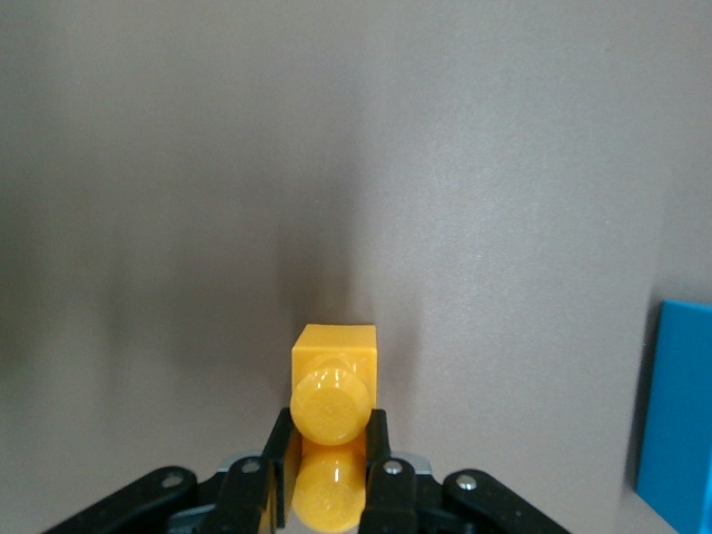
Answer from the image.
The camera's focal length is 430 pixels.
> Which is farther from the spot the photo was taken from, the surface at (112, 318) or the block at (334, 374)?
surface at (112, 318)
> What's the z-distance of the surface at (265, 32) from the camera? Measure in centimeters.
17.6
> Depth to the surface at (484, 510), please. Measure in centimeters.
9.8
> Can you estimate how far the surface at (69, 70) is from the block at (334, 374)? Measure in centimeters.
16.7
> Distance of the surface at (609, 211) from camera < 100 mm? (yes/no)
No.
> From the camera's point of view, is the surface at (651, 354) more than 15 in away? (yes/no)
No.
